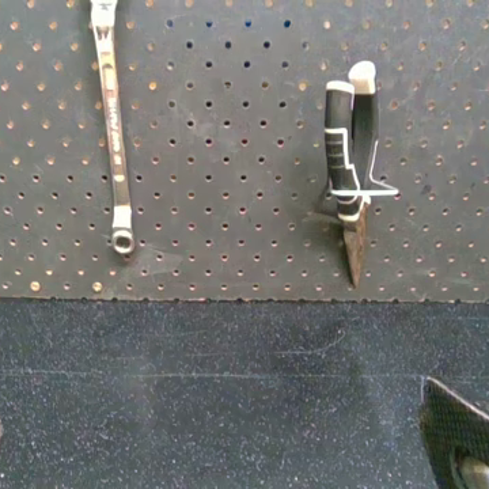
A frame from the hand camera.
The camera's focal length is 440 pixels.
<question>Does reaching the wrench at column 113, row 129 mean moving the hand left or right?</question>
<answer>left</answer>
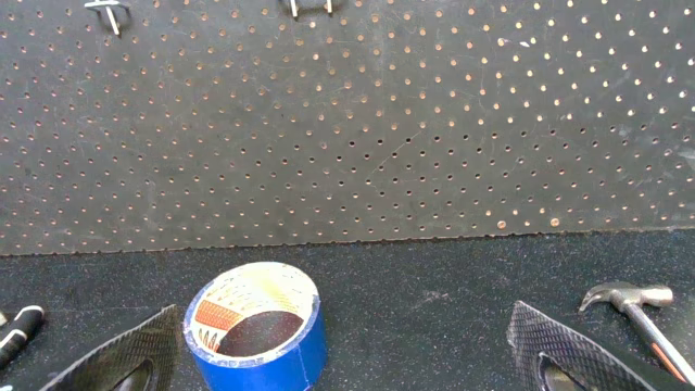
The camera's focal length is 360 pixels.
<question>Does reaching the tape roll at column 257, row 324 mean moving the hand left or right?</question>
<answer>left</answer>
